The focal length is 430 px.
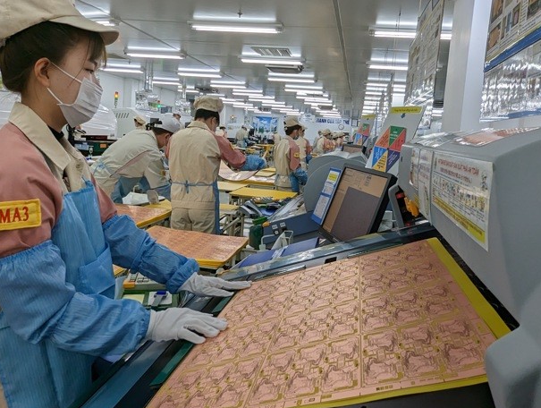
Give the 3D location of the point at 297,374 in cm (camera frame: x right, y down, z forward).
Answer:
(5, 32, 85)

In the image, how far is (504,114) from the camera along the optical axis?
162 centimetres

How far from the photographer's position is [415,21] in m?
6.60

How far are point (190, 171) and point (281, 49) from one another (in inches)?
234

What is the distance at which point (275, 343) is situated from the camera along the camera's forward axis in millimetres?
1012

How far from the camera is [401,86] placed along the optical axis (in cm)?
1354

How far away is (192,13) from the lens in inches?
281

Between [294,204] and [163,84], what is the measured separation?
55.0 feet

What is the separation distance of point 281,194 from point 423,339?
492cm

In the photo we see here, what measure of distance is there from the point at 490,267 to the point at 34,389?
46.3 inches

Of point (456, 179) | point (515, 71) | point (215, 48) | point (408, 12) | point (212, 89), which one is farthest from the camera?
point (212, 89)

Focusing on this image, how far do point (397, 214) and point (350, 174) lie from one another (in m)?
0.54

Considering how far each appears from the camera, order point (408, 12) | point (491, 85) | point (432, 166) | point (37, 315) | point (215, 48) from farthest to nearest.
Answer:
point (215, 48) → point (408, 12) → point (491, 85) → point (37, 315) → point (432, 166)

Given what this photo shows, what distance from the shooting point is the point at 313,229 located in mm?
2275

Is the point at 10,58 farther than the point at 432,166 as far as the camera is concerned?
Yes

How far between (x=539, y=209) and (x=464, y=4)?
430 centimetres

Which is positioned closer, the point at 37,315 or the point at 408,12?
the point at 37,315

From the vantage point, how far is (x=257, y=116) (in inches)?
1268

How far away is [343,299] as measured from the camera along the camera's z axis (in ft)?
3.73

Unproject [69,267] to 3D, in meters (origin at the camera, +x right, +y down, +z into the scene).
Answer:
(-0.55, 0.17, 1.19)

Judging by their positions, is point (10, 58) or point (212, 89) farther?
point (212, 89)

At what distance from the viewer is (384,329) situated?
93 cm

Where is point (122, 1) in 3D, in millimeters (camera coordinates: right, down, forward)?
(-2393, -3274, 6598)
